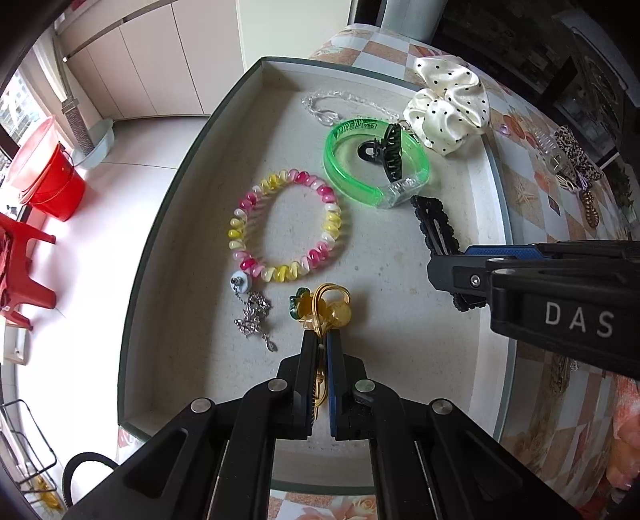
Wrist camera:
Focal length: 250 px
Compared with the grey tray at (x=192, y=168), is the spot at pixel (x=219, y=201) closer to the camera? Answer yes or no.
No.

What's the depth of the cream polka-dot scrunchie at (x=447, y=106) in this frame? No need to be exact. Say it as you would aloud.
Five inches.

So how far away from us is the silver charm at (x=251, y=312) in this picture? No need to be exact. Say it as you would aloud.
Five inches.

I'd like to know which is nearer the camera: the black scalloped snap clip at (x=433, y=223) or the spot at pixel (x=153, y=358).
The spot at pixel (x=153, y=358).

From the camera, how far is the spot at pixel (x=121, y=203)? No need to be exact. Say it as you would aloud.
Twenty-nine inches.

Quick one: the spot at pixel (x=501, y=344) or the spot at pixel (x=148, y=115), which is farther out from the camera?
The spot at pixel (x=148, y=115).

